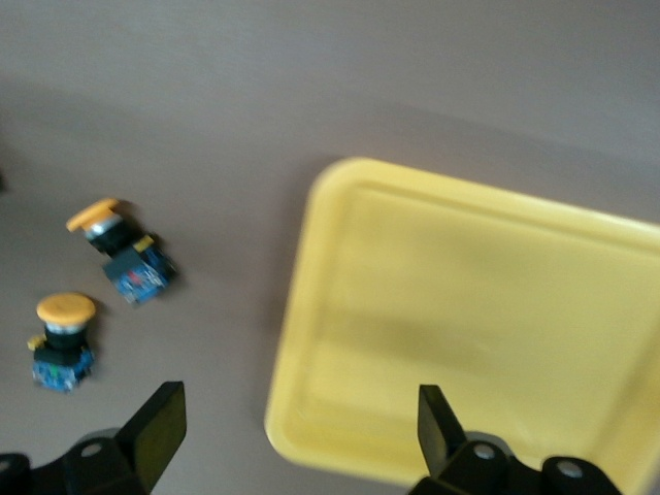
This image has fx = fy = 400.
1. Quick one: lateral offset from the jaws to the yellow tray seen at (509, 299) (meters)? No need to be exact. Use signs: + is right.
+0.16
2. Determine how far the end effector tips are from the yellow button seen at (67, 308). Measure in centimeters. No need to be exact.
25
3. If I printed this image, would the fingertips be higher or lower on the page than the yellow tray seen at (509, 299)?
lower
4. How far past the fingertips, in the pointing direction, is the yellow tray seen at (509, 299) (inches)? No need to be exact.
6
